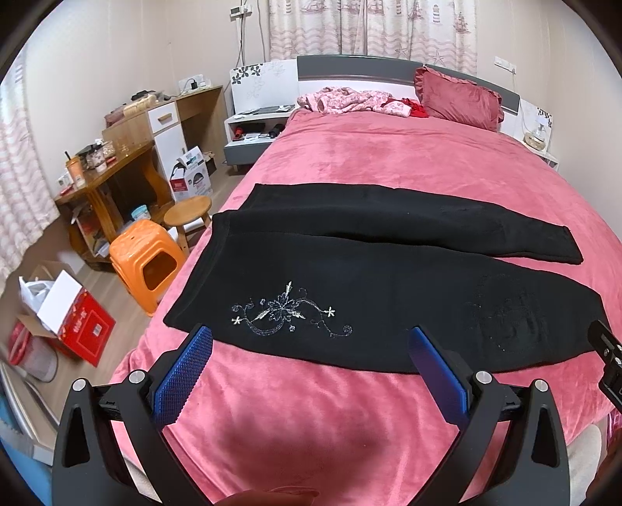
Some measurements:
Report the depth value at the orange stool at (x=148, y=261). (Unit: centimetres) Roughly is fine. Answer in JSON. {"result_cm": 76}
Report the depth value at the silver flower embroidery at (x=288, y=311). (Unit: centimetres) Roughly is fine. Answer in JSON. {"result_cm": 29}
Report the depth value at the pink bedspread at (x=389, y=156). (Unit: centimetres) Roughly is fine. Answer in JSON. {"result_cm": 63}
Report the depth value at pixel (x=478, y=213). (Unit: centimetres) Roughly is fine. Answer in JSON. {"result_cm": 32}
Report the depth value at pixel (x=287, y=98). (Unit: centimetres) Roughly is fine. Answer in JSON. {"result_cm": 150}
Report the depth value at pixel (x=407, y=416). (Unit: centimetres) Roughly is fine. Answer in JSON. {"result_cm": 19}
